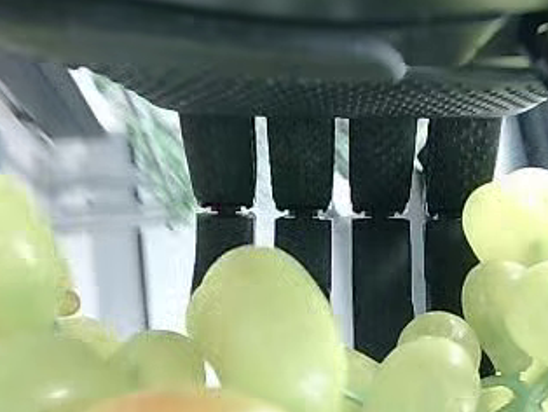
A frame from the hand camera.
**Is the spot at pixel <479, 138> located more distant from the camera compared to the spot at pixel <353, 379>? Yes or no?**
Yes.

**So how far away from us is the spot at pixel <501, 273> in this picture? Roughly is fine. Write numbers in words.**
Ten centimetres.

**Depth reading at the spot at pixel <519, 262>? Roughly is fine. Write numbers in words.**
Ten centimetres.

**What is the depth value of the spot at pixel <349, 369>? Roughly is fine. Write numbers in words.**
Nine centimetres.

**Roughly how far is the spot at pixel <260, 386> from the spot at pixel <353, 379> in the actual scene? Roughly is fine. Write numbers in words.**
Two centimetres.

**Please report the distance between the lens and the spot at pixel <9, 220>. Roughly is fine. Write numbers in words.**
Seven centimetres.

**Distance of the spot at pixel <260, 386> from the lens? Roughly is fine. Write numbers in words.**
Seven centimetres.

